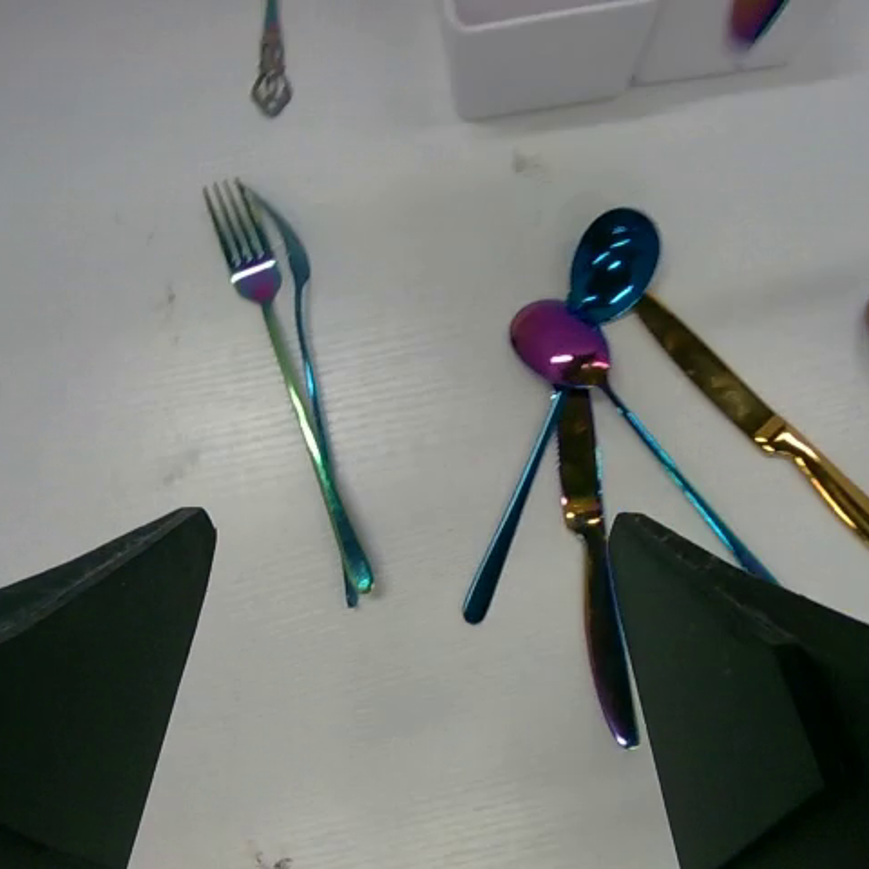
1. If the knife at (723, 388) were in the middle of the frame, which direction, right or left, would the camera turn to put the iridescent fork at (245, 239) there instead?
Left.
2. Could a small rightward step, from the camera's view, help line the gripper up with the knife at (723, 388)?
Yes.
